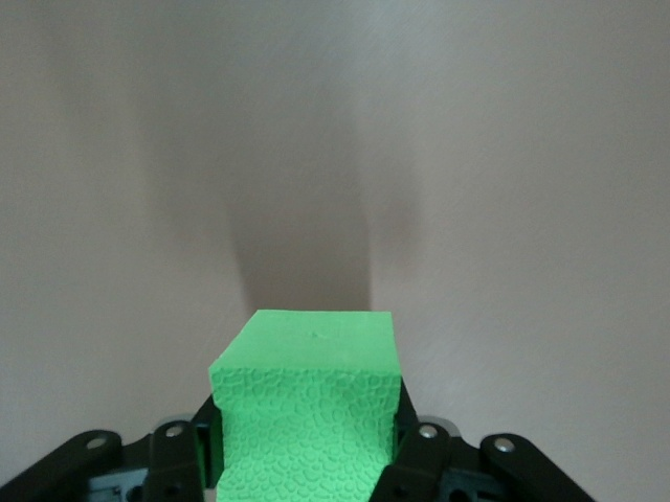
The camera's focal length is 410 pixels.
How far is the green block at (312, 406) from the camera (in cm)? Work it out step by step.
True span ≈ 5.7 cm
Edges: (218, 406), (397, 406)
Apparent span = 397 − 218 = 179 px
Depth = focal length × true span / apparent span = 410 × 5.7 / 179 = 13.1 cm
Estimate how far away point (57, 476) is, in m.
0.093
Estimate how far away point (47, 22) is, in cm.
21.8
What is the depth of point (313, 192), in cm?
21.9
